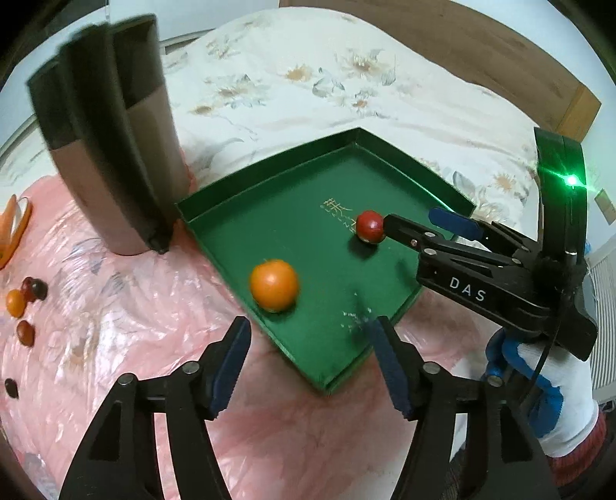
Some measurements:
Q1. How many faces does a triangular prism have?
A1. Five faces.

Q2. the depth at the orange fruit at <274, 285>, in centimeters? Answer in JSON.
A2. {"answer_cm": 16.6}

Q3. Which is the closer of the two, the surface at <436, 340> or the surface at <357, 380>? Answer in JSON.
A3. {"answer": "surface at <357, 380>"}

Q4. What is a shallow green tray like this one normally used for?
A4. It is used to hold or carry small items together.

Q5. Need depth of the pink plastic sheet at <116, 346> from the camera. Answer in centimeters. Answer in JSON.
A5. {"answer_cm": 14.9}

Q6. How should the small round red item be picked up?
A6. Gently, without squeezing it hard.

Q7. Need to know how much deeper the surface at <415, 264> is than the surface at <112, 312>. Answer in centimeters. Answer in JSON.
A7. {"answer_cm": 6.9}

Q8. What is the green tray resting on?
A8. It is resting on a shiny pink sheet.

